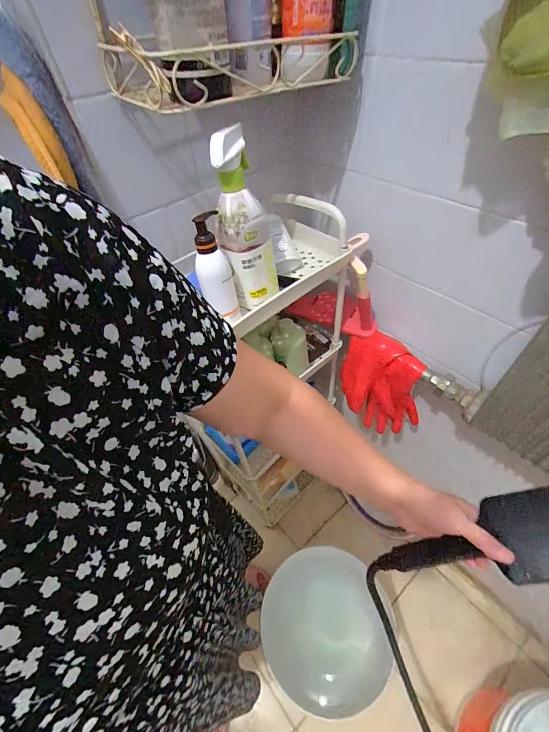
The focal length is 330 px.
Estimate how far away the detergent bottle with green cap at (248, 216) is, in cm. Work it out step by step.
Edges: (222, 129), (257, 306)
Real span ≈ 24.3 cm
Apparent span = √((257 - 222)² + (306 - 129)²) = 180 px
Depth = focal length × real span / apparent span = 330 × 24.3 / 180 = 44.5 cm
